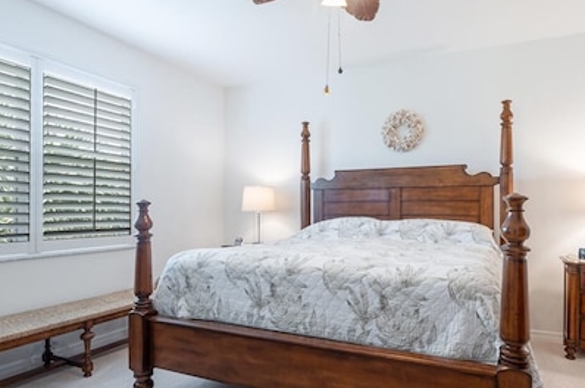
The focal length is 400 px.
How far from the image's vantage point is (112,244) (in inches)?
140

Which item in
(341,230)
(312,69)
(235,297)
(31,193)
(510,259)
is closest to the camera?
(510,259)

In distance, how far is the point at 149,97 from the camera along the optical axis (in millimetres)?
4015

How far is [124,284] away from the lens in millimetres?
3634

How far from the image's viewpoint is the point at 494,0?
2.89 meters

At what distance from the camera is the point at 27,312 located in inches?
110

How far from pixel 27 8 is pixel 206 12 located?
1222 millimetres

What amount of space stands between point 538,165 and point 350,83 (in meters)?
1.97

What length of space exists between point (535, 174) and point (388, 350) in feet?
8.58

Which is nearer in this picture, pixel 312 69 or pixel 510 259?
pixel 510 259

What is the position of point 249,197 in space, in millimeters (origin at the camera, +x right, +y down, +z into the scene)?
(-449, 52, 4293)

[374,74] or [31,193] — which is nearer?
[31,193]

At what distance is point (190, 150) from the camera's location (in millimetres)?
4507

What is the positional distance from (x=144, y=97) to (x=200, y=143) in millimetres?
855

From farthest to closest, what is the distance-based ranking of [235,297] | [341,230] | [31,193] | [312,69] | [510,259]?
[312,69] > [341,230] > [31,193] > [235,297] > [510,259]

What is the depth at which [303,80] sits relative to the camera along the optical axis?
4.57 metres

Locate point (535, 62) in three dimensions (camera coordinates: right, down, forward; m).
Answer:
(2.12, -1.14, 3.52)

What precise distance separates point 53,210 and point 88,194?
330mm

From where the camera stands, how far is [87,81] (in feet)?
11.3

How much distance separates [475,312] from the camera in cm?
155

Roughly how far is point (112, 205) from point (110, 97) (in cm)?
93

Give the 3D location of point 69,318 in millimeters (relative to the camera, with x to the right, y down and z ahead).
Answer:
(-1430, 808, 2628)

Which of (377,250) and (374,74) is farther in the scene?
(374,74)
